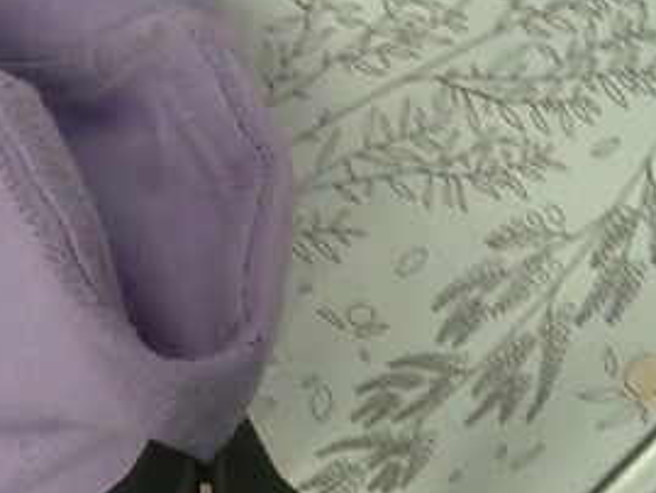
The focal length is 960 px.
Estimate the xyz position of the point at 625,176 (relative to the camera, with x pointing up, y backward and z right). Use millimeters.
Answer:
(14, -212, 62)

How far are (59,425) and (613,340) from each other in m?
0.124

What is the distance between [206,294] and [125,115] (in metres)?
0.042

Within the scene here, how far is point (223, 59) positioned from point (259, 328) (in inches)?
2.08

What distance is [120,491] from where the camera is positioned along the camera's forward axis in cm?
9.9

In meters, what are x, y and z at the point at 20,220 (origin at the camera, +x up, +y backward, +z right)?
(0.004, -0.157, -0.052)

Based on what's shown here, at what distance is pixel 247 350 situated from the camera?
145mm

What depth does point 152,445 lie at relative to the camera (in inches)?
4.62

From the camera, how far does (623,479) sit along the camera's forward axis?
23.4cm

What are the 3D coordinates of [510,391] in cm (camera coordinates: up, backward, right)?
(-3.4, -22.5, 4.1)

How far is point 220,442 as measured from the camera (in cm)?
12.0

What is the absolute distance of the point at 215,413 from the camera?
0.130 meters

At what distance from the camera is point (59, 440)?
0.575 feet

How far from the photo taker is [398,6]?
200 millimetres

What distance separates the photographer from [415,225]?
21.3cm
